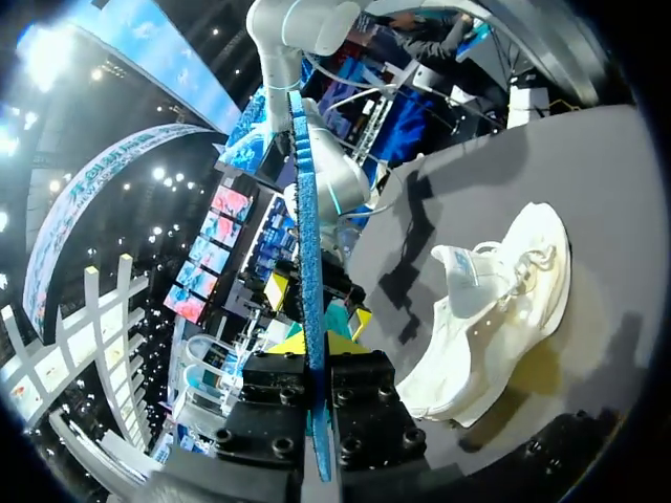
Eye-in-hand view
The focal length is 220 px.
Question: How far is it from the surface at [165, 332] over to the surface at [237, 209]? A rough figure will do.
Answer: 4.6 m.

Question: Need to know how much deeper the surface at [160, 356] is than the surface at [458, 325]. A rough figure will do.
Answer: 4.7 m.

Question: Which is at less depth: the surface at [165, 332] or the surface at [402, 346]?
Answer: The surface at [402, 346].

